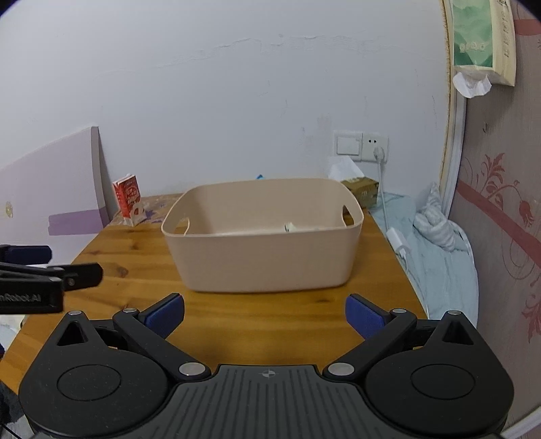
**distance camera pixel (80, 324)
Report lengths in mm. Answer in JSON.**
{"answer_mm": 67}

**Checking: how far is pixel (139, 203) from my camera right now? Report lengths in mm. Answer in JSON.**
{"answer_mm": 621}

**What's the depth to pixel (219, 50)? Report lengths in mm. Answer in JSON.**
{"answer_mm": 560}

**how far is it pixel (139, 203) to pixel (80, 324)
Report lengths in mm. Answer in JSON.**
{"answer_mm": 635}

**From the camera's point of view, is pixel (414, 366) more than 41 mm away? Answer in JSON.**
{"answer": true}

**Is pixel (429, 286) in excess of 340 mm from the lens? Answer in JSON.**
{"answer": true}

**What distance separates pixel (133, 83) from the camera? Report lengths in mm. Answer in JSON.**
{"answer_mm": 605}

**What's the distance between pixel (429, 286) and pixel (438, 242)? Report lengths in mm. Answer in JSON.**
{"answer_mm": 140}

